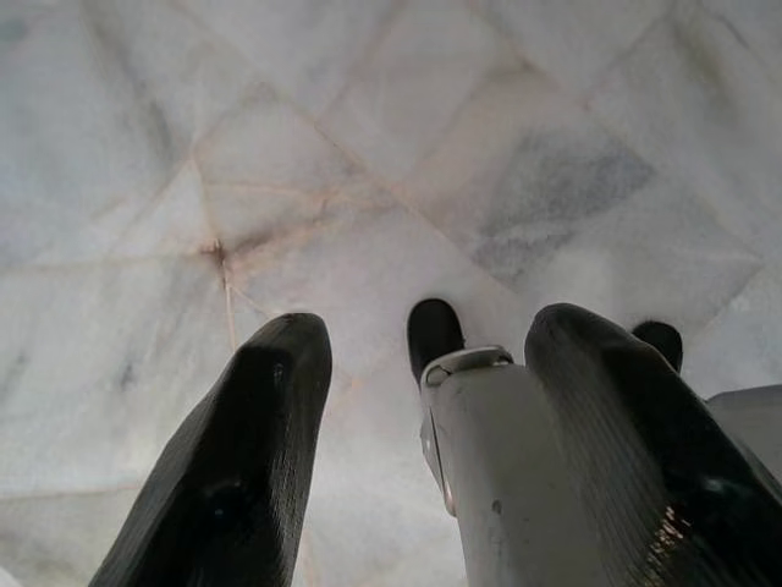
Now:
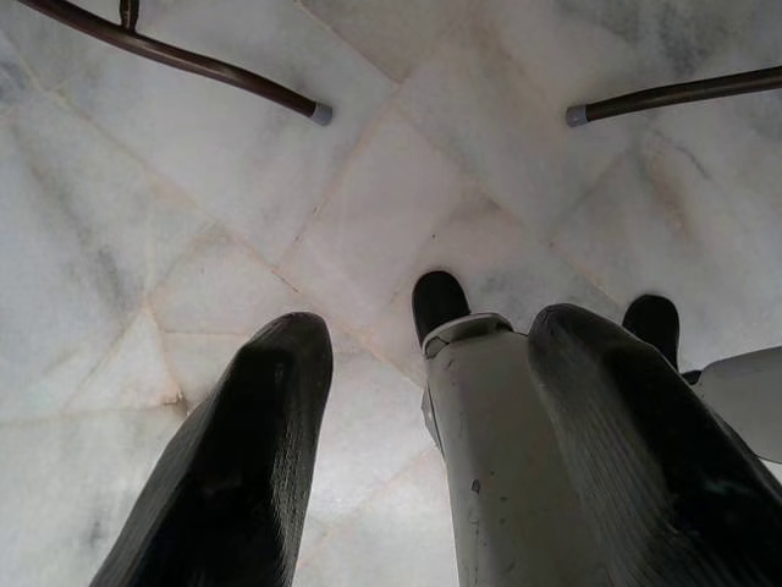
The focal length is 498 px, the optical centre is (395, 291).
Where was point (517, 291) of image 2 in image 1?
[551, 151]
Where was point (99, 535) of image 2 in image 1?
[131, 378]
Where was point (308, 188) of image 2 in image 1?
[352, 49]
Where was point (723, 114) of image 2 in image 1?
out of view
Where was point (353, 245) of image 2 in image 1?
[393, 102]
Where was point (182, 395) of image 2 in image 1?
[219, 244]
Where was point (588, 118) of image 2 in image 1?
out of view
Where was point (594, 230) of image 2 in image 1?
[629, 94]
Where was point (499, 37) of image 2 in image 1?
out of view
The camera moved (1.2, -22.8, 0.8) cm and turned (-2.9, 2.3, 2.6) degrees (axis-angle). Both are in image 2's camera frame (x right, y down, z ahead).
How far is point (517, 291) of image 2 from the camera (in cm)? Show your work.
Same point in image 1: (551, 151)
Lens distortion: small
With the camera's turn undone = (551, 151) rotated by (2.9, -2.3, -2.6) degrees = (525, 119)
Disparity in y = 119 - 291 = -172 px
Pixels from centre = 119 - 291 = -172 px
Depth = (focal length × move down - pixels from centre × move ahead) / disparity = (498 × (-22.8) - (-172) × 0.8) / (-172) = (-11354.4 - (-137.6)) / (-172) = -11216.8 / (-172) = 65.2 cm
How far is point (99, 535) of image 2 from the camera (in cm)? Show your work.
Same point in image 1: (131, 378)
Lens distortion: small
With the camera's turn undone = (131, 378) rotated by (2.9, -2.3, -2.6) degrees = (111, 366)
Disparity in y = 366 - 535 = -169 px
Pixels from centre = 366 - 291 = 75 px
Depth = (focal length × move down - pixels from centre × move ahead) / disparity = (498 × (-22.8) - 75 × 0.8) / (-169) = (-11354.4 - 60) / (-169) = -11414.4 / (-169) = 67.5 cm
